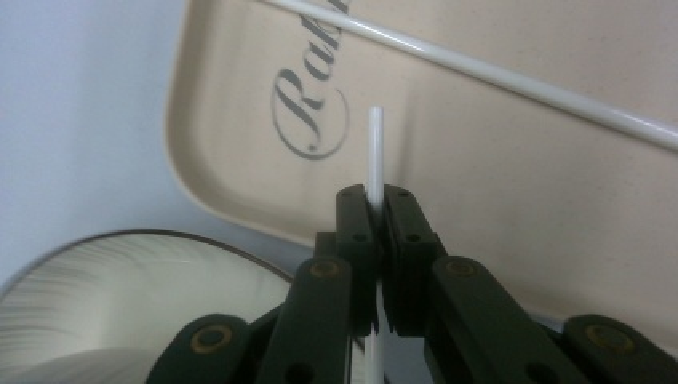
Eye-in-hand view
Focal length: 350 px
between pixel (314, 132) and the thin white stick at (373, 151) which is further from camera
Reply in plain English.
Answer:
Seen from the camera, of pixel (314, 132) and the thin white stick at (373, 151) the further one is pixel (314, 132).
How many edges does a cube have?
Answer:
Twelve edges.
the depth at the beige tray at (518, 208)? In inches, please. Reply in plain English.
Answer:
The beige tray at (518, 208) sits 4.8 inches from the camera.
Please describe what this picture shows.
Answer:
A dark gripper holds a thin white stick above a beige tray with grey lettering, with another white rod across the tray and a pale round dish with a dark rim at the lower left.
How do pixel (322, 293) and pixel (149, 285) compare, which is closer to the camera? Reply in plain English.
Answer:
Of pixel (322, 293) and pixel (149, 285), the camera is closer to pixel (322, 293).
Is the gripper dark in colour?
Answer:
Yes, it is dark.
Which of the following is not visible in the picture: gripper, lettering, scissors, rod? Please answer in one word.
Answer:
Scissors
